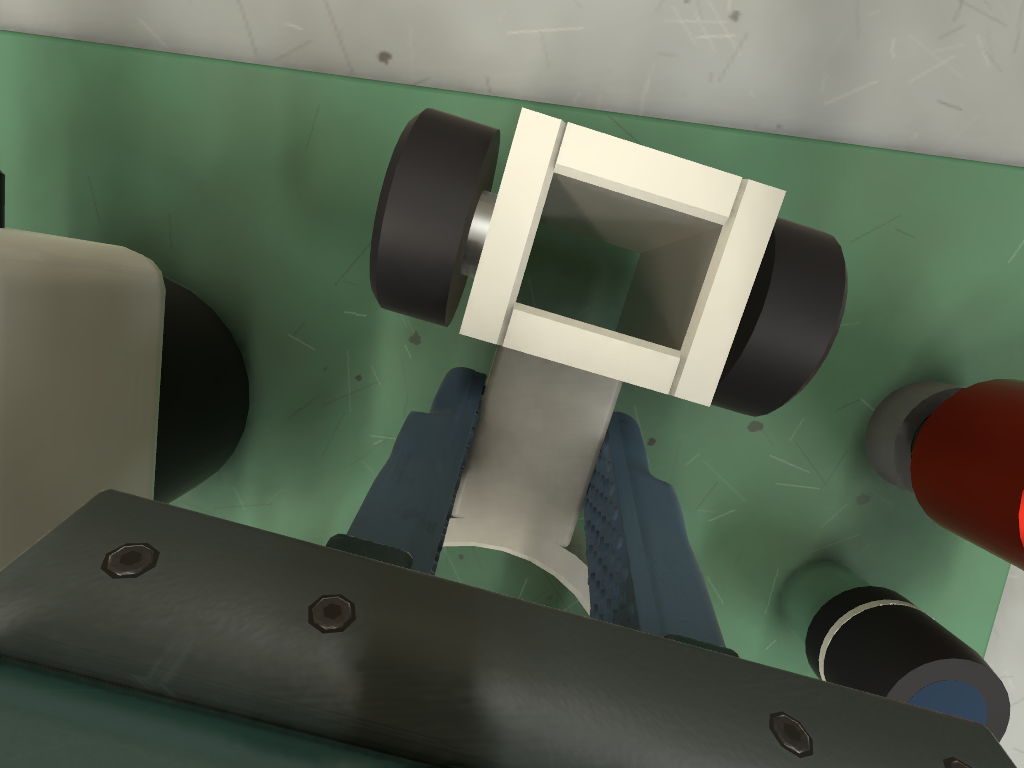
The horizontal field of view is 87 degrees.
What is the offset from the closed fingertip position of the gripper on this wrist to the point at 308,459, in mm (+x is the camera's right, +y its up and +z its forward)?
(-76, -15, 33)

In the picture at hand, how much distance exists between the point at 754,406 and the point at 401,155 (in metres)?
0.08

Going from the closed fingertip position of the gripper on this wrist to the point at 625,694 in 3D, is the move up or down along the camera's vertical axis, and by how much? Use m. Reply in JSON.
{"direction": "down", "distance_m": 0.022}

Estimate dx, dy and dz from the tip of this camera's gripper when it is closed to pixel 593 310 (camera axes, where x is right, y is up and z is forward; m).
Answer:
(0.020, 0.034, 0.026)

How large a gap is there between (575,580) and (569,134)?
0.10 meters

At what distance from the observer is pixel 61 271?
91 mm

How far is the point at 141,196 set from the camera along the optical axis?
0.17 meters

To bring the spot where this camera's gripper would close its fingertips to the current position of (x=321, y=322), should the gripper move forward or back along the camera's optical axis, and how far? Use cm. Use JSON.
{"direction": "forward", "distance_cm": 2.5}

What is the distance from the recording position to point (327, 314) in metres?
0.18

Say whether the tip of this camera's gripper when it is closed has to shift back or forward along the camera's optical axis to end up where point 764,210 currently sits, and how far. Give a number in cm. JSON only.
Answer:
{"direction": "back", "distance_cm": 5.9}

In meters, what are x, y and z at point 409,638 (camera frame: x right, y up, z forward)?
(-0.010, -0.026, 0.056)

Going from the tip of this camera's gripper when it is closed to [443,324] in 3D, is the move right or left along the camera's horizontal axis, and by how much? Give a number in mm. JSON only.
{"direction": "left", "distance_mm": 21}

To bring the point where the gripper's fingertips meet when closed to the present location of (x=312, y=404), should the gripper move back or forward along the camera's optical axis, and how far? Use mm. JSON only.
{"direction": "forward", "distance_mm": 30}

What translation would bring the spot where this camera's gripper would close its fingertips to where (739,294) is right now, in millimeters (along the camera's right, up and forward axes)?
(33, 26, -57)

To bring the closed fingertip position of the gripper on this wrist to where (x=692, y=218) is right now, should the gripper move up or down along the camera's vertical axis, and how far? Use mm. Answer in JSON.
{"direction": "up", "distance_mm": 40}

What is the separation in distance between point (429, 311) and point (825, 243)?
7.8 centimetres

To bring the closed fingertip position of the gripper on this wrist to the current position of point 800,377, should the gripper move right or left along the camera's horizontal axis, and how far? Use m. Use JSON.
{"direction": "right", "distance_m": 0.048}

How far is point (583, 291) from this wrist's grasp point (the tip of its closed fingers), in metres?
0.05

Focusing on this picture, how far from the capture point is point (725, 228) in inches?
3.72

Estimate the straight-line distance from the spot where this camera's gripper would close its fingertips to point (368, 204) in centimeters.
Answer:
8.7
